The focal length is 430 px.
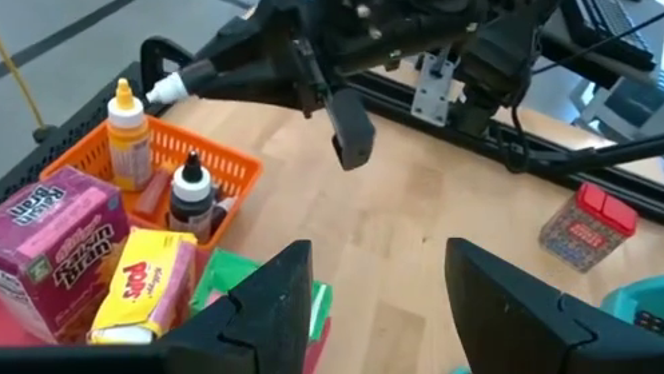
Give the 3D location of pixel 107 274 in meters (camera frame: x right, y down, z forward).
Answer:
(-0.159, 0.062, 0.308)

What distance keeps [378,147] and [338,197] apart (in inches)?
4.35

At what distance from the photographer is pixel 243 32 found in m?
0.284

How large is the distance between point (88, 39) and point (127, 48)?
167 mm

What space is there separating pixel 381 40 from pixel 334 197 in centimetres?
23.7

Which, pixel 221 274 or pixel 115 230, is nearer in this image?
pixel 221 274

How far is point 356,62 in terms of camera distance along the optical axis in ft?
0.927

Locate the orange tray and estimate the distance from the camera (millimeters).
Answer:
[233,171], 420 millimeters

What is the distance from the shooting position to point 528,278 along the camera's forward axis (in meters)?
0.081

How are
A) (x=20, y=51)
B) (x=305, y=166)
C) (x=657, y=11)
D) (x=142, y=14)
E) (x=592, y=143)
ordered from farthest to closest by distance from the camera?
1. (x=142, y=14)
2. (x=20, y=51)
3. (x=657, y=11)
4. (x=592, y=143)
5. (x=305, y=166)

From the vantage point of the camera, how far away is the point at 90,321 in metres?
0.314

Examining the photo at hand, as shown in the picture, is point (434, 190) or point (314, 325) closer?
point (314, 325)

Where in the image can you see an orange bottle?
(126,134)

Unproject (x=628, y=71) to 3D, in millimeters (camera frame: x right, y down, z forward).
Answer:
(548, -213, 782)

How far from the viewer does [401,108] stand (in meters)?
0.597

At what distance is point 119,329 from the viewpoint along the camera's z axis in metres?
0.214

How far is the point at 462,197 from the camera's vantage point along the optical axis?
1.753ft

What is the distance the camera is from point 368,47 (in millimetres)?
273

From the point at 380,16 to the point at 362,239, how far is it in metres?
0.254
